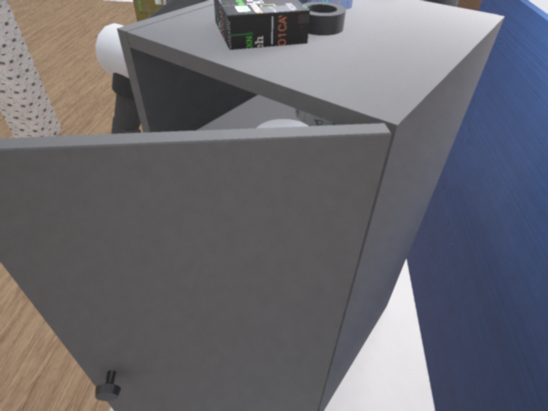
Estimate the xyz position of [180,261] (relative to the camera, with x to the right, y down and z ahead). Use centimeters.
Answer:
(-7.9, 4.7, 31.6)

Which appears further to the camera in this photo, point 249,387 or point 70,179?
point 249,387

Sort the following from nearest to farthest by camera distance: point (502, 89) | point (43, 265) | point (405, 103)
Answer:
1. point (405, 103)
2. point (43, 265)
3. point (502, 89)

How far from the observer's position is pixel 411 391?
2.389 feet

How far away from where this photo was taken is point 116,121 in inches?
29.00

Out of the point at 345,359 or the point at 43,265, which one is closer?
the point at 43,265

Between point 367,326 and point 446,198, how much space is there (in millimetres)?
695

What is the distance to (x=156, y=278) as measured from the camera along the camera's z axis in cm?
32.8

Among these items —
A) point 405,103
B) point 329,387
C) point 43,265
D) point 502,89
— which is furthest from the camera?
point 502,89

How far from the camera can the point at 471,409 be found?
3.050 feet

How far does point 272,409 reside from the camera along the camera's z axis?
575 millimetres

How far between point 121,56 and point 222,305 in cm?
48.8

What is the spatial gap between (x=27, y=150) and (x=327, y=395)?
59.5 cm

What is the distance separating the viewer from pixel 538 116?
76.6cm

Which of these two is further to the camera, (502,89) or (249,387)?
(502,89)

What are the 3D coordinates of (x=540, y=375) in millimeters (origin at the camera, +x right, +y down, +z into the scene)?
(492, 314, 689)

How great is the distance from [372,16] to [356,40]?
0.285 ft

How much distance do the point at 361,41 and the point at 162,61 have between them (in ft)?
0.741

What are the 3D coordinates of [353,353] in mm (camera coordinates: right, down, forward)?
(148, 274, 694)

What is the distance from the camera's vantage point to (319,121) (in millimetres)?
524

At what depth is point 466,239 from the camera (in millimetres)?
1039

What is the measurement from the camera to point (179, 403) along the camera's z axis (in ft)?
1.710

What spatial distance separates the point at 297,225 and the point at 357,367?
577 mm
